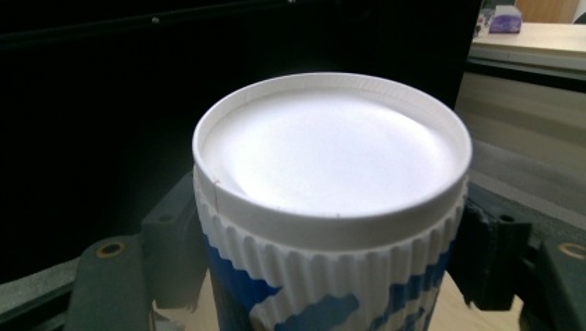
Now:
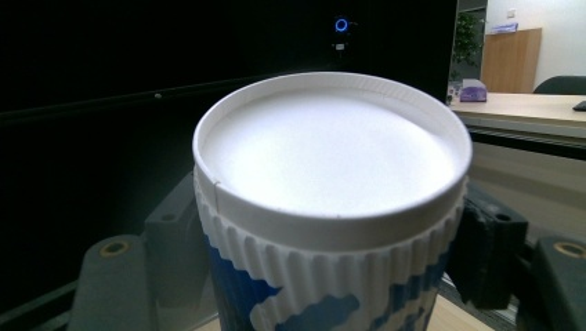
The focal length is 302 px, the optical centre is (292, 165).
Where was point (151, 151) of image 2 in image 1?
[153, 82]
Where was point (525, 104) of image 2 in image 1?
[562, 35]
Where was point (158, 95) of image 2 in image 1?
[155, 20]
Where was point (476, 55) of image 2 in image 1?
out of view
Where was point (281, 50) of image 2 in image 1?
out of view
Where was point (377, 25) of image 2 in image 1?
out of view
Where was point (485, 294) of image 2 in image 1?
on the gripper
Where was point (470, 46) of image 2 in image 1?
out of view
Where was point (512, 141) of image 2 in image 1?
[542, 77]
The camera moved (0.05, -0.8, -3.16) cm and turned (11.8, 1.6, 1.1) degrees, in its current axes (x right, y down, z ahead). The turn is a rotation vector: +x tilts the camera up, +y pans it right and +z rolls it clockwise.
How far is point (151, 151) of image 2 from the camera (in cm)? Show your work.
Match in image 1: (153, 82)
Lens distortion: small
Without the rotation = (153, 82) rotated by (-11.8, -1.6, -1.1) degrees = (147, 148)
Parallax in x = 147 - 151 = -4 px, too small to triangulate
Depth by eye ~ 99.2 cm
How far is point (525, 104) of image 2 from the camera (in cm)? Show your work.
Match in image 1: (562, 35)
Lens distortion: small
Without the rotation = (562, 35) rotated by (-11.8, -1.6, -1.1) degrees = (529, 101)
Parallax in x = 529 - 525 = 4 px, too small to triangulate
Depth by eye ~ 149.2 cm
